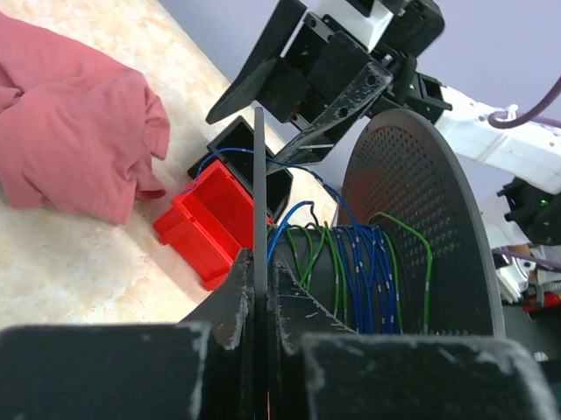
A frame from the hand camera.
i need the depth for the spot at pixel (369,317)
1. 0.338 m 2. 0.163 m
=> 2
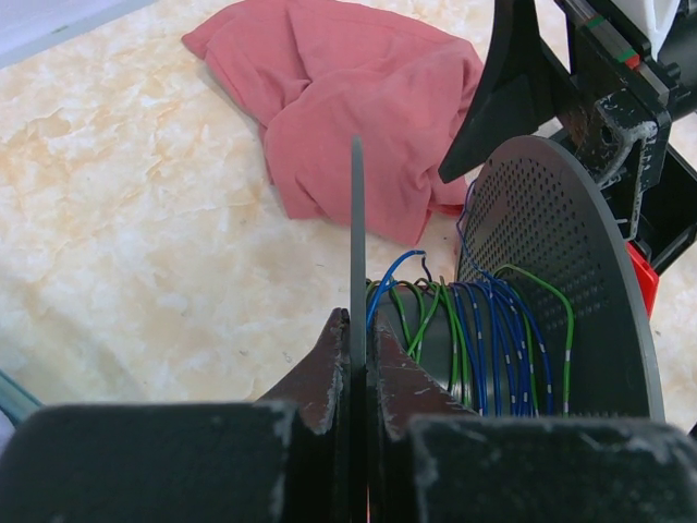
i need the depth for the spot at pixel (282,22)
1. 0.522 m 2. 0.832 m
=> 1
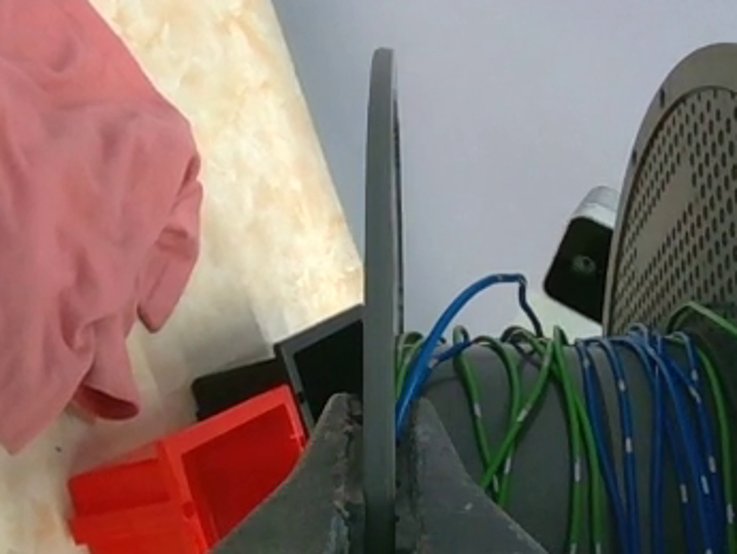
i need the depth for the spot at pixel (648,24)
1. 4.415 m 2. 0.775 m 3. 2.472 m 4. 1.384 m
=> 2
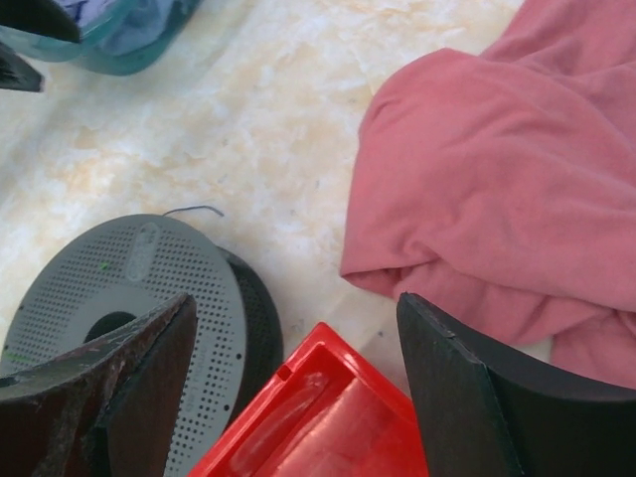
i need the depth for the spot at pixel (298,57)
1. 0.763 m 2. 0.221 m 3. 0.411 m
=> 3
